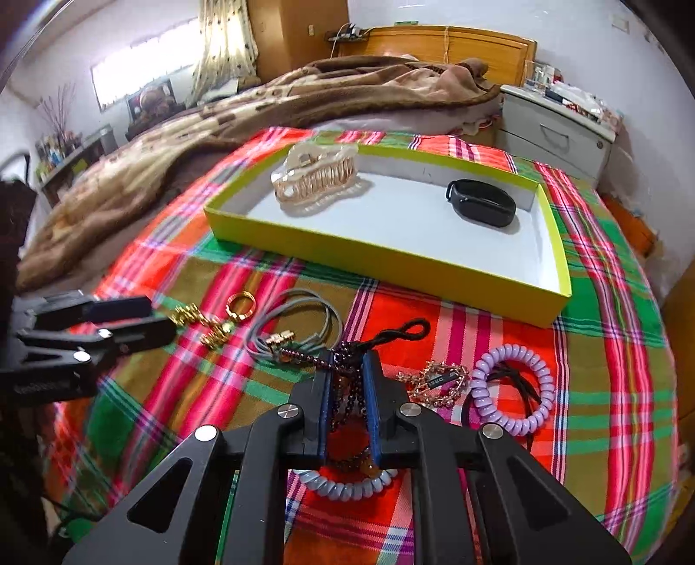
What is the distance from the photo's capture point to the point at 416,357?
0.140 metres

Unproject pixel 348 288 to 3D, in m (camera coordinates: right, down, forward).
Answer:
(0.002, -0.002, 0.170)

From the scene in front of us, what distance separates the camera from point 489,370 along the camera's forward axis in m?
0.121

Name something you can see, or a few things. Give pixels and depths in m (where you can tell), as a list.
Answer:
- dark bead bracelet [352, 392]
- gold chain [214, 335]
- pale blue coil tie [348, 485]
- lilac coil tie [513, 387]
- yellow-green box [560, 261]: 0.134 m
- rose-gold chain bracelet [435, 383]

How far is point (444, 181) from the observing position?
9.42 inches

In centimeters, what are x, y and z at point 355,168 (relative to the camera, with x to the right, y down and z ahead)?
(1.0, -12.4, 24.8)

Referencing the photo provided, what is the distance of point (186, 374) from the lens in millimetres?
141

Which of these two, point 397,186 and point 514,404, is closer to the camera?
point 514,404

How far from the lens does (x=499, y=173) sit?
209mm

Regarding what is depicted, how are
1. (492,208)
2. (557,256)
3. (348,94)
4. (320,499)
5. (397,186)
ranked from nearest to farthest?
(320,499), (557,256), (492,208), (397,186), (348,94)

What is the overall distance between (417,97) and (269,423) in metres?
0.760

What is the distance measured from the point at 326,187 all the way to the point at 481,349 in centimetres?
19.1

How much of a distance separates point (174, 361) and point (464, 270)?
0.187m

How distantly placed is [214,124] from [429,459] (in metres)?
0.977

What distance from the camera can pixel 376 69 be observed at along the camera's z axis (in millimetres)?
964

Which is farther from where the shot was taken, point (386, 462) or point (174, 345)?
point (174, 345)

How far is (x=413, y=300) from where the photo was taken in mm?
162

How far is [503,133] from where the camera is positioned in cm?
66.6
